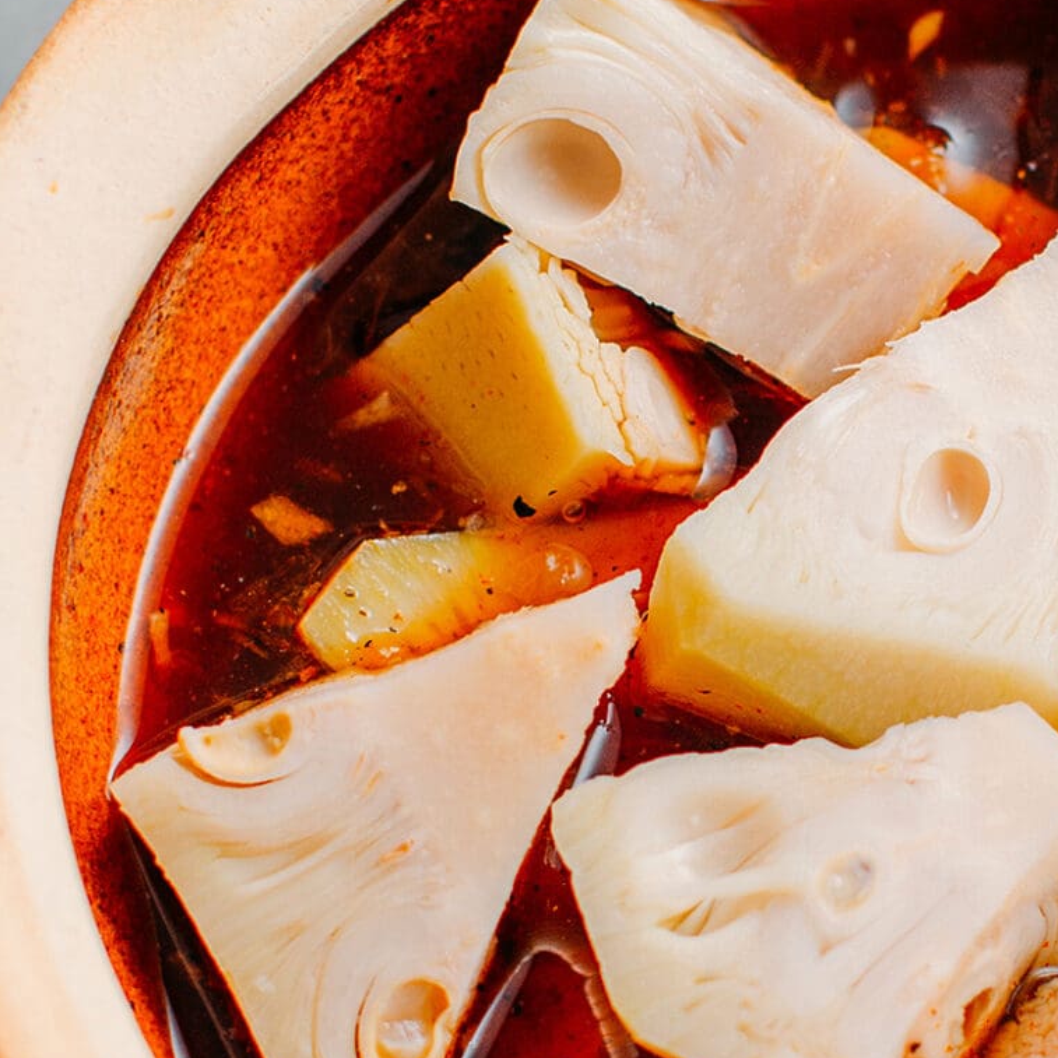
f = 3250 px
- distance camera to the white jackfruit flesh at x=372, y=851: 34.1 centimetres.
